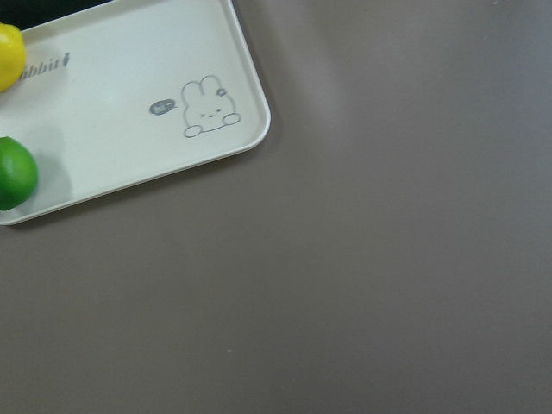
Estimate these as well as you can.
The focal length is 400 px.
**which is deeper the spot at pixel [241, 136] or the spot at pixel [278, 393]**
The spot at pixel [241, 136]

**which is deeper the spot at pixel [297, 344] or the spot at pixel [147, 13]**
The spot at pixel [147, 13]

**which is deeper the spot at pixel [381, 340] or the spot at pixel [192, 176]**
The spot at pixel [192, 176]

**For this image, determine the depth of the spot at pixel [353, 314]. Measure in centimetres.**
35.1 centimetres

